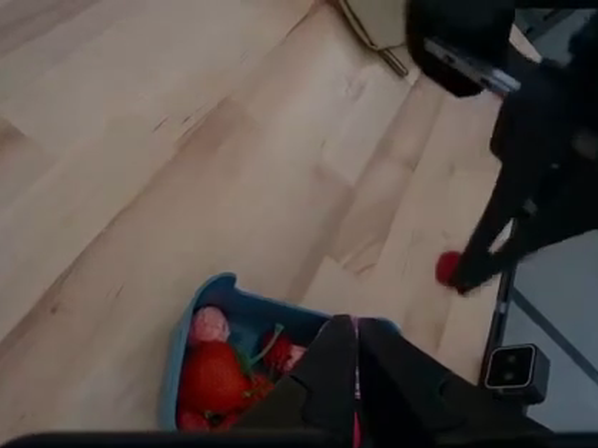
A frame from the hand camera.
How far should the hand move laterally to line up with the strawberry at (215, 385)?
(A) left 6.5 cm (B) right 6.5 cm
A
How far is the green stem laterally from where the fingertips are?
(A) left 3.4 cm (B) right 3.4 cm
A
In the wrist-mounted camera's frame, is an up or a down shift needed to point at the strawberry at (215, 385)?
(A) up (B) down
B
Is the strawberry at (215, 385) beyond where the jaws end up after a 5 cm advance along their pointing direction?
(A) Yes (B) No
A
How much reach is still needed along the approach axis to get level with the green stem?
(A) 31.7 cm (B) 55.3 cm (C) 18.2 cm (D) 10.4 cm
C
